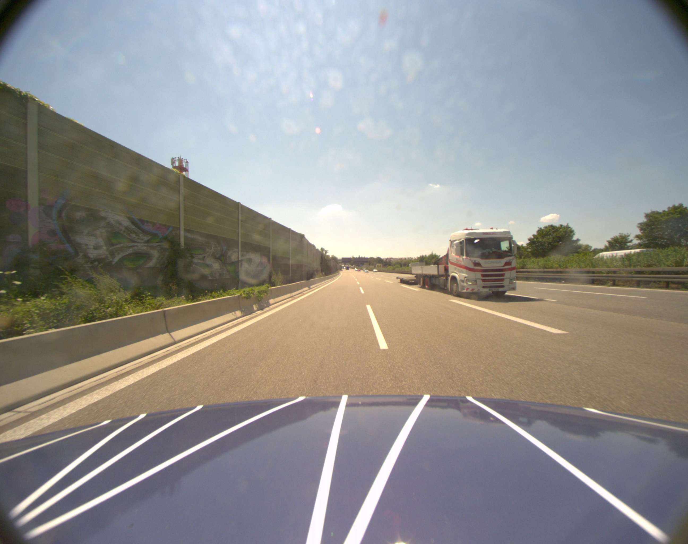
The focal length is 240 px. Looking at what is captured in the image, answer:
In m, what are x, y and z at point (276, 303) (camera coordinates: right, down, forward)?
(-3.59, 1.52, 12.62)

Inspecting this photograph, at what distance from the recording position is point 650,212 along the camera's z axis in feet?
103

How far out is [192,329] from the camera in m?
6.38

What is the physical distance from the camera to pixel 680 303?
8977 millimetres

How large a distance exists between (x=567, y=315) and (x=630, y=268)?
12.7 meters

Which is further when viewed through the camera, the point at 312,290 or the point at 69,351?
the point at 312,290

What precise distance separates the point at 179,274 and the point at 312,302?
6.26 meters

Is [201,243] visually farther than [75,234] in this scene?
Yes

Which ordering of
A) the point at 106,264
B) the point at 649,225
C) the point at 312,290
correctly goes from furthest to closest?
the point at 649,225 > the point at 312,290 > the point at 106,264

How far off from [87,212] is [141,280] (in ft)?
7.47

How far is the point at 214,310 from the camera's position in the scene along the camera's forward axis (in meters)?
7.42

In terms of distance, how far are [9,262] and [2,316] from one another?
1567mm

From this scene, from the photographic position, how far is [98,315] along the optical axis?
4.68m

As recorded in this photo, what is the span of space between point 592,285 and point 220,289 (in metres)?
23.6

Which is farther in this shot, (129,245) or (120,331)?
(129,245)

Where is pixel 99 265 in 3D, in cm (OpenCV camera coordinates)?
(-657, -25, 646)

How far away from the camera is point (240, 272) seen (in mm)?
13134

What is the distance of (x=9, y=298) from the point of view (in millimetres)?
3966

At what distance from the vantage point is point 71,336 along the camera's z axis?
4.48m

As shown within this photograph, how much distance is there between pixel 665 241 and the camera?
100 ft

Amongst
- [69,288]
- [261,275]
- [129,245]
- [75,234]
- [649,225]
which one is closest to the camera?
[69,288]

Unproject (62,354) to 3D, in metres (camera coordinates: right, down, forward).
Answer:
(-4.21, 1.18, 3.59)

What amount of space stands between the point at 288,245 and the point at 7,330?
16905 mm
